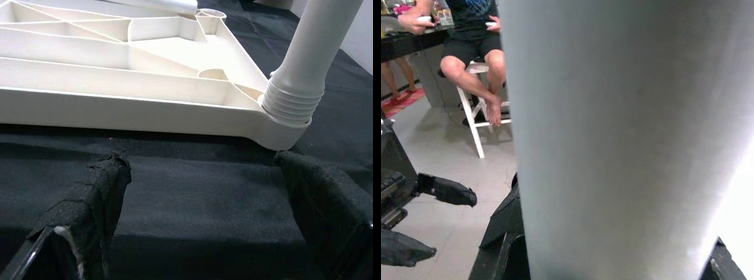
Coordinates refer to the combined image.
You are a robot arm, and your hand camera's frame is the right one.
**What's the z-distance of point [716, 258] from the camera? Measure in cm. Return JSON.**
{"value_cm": 6}

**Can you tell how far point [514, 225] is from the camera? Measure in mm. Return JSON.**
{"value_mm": 65}

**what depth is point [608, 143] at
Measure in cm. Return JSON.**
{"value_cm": 5}

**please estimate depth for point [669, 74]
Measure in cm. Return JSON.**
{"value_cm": 4}

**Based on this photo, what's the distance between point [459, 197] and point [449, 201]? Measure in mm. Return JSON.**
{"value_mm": 11}

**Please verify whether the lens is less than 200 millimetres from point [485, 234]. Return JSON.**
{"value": true}

